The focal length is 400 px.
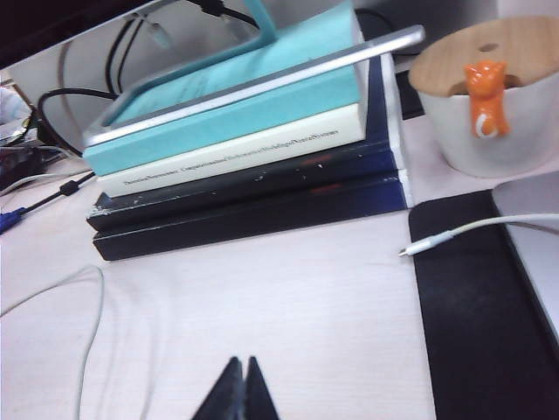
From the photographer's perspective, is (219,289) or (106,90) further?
(106,90)

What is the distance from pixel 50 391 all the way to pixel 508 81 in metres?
0.369

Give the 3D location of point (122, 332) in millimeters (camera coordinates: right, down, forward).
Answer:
(-125, 96, 308)

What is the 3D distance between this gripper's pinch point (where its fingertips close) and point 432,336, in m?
0.150

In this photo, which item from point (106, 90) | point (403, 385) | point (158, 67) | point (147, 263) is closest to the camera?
point (403, 385)

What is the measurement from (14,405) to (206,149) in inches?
9.44

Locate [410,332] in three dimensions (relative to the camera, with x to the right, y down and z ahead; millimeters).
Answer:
(70, 69, 222)

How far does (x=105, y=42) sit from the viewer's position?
0.521m

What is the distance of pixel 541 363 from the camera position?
182mm

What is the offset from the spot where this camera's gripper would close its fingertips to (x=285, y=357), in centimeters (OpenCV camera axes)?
(0.9, 5.2, 14.3)

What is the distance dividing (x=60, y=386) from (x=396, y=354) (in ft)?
0.783

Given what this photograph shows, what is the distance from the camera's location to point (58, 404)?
0.274m

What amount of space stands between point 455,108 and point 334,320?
0.512 ft

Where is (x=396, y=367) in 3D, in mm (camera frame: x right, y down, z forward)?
(58, 83, 209)

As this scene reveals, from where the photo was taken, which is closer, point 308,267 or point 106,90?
point 308,267

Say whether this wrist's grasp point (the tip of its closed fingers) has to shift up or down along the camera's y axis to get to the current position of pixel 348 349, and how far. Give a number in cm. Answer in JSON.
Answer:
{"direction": "down", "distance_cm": 4.3}

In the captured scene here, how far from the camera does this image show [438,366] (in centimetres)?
20.0

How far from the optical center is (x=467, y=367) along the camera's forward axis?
194mm

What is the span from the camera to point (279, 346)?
246 mm

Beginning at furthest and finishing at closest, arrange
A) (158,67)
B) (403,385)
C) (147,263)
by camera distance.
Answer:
(158,67)
(147,263)
(403,385)

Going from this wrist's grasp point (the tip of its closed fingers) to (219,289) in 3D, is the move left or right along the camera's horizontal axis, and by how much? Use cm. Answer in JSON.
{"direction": "left", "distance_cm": 4.1}

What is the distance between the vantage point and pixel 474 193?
11.03 inches

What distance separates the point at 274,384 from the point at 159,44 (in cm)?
39.3

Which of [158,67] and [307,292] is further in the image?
[158,67]

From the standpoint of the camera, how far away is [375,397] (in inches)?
7.94

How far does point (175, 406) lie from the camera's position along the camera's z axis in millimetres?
240

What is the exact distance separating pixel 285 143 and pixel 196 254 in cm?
12.6
